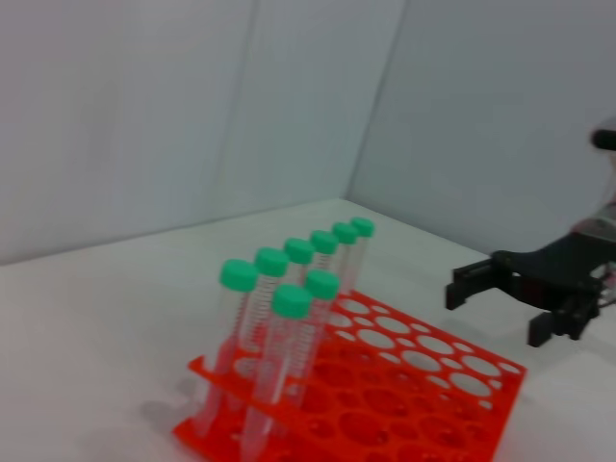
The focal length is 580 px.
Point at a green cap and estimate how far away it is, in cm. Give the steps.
Position in the image: (292, 302)
Edges: (273, 298), (310, 305)
Size in pixels = √((310 − 273)² + (305 − 298)²) = 38 px
True size ≈ 2.0 cm
Distance = focal length × true size / size in pixels = 580 × 2.0 / 38 = 30.5 cm
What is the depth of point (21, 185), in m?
0.49
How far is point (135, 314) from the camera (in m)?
0.48
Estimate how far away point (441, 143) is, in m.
0.94
